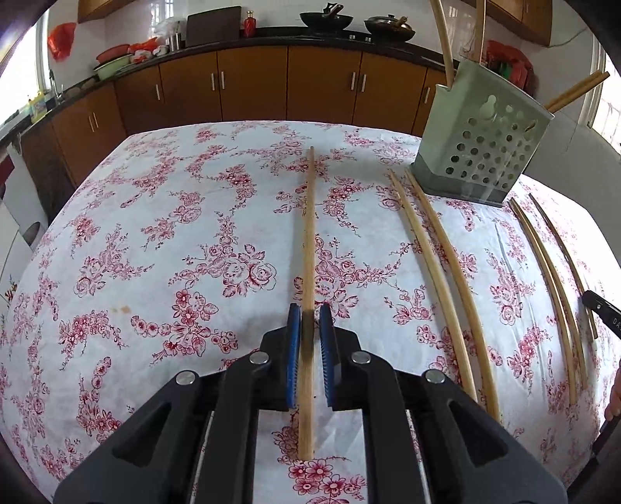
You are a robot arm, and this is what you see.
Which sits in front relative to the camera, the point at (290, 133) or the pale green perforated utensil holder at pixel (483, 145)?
pale green perforated utensil holder at pixel (483, 145)
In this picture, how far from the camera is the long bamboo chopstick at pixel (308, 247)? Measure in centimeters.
15.6
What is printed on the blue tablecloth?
The tablecloth is white, not blue, and it has a red floral pattern.
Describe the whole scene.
A black two-jaw gripper reaches over a table in a kitchen, with several long, thin wooden sticks lying on the table and a perforated container holding more of them. Behind the table are brown cabinets and a dark countertop with pans and other kitchen items on it. Part of another dark tool and a bit of a hand show at the right edge.
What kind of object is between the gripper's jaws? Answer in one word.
Chopstick
